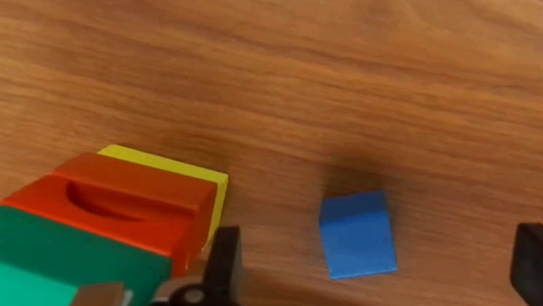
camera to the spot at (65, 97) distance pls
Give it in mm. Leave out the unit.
254

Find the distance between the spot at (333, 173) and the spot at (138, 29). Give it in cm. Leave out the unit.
11.3

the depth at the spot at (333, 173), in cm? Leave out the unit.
24.1

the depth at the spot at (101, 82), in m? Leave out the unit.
0.249

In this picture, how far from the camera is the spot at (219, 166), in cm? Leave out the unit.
25.0

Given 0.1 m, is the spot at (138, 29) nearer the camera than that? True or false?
False.

